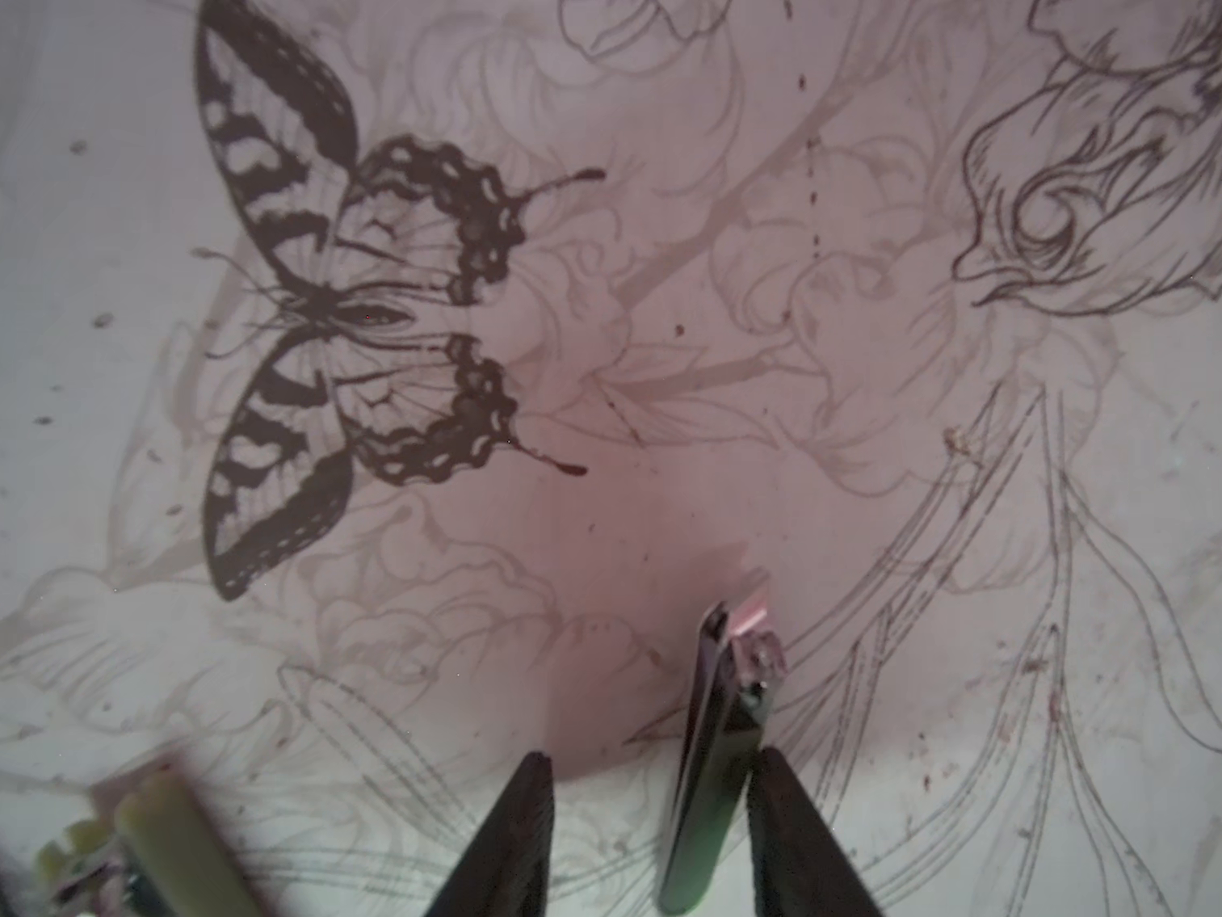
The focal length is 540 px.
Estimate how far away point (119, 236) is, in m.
0.089
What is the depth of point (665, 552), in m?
0.097
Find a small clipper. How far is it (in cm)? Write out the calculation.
Pixel: (741, 668)
Edge pixels: (702, 897), (752, 591)
Apparent size = √((752 − 702)² + (897 − 591)²) = 310 px
Real size ≈ 5.6 cm
Depth = focal length × real size / apparent size = 540 × 5.6 / 310 = 9.8 cm
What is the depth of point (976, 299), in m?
0.093
